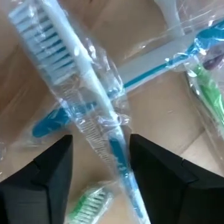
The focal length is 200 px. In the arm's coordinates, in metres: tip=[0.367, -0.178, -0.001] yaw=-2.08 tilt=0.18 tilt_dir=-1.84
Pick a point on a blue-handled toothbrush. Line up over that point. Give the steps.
Blue-handled toothbrush: pixel (78, 84)
Where the gripper would land: (106, 145)
Error right in the picture ≈ -0.017 m
Error up in the picture ≈ 0.036 m
Picture right, in the arm's axes = (cos(yaw), sin(yaw)) = (cos(-2.08), sin(-2.08)) = (-0.487, -0.873)
Picture up, in the arm's axes = (-sin(yaw), cos(yaw)) = (0.873, -0.487)
Move = error right × picture right + error up × picture up = -0.017 × (-0.487, -0.873) + 0.036 × (0.873, -0.487) = (0.040, -0.003) m
New position = tip + move = (0.367, -0.178) + (0.040, -0.003) = (0.407, -0.181) m
Length of the move = √(0.040² + (-0.003)²) = 0.040 m
Lined up already (within 0.02 m)? 0.040 ≥ 0.02, so no
